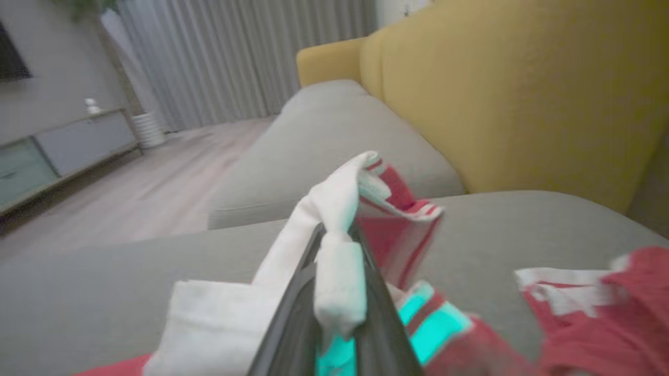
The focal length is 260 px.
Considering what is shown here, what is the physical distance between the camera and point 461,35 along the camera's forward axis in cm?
52.5

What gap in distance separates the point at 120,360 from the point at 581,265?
0.420 meters

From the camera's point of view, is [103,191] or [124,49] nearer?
[103,191]

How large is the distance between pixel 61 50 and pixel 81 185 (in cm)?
123.4

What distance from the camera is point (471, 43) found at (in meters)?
0.493

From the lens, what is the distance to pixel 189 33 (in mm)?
2951

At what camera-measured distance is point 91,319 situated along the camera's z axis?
10.10 inches

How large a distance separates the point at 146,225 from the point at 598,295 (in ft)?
5.092

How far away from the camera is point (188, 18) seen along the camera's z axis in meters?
2.873

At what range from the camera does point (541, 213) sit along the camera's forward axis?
0.322 m

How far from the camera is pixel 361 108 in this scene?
1049 mm

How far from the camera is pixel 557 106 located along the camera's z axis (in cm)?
40.6

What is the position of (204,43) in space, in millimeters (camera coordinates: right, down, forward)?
(-1551, -1979, 3002)

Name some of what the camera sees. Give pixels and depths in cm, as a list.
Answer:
- yellow backrest (522, 105): 42.0 cm

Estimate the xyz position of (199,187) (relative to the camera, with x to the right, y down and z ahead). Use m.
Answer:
(-0.838, -0.137, 1.586)

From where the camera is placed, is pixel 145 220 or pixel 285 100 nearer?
pixel 145 220

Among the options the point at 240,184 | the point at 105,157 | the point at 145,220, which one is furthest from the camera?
the point at 105,157

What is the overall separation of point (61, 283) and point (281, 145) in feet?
1.859
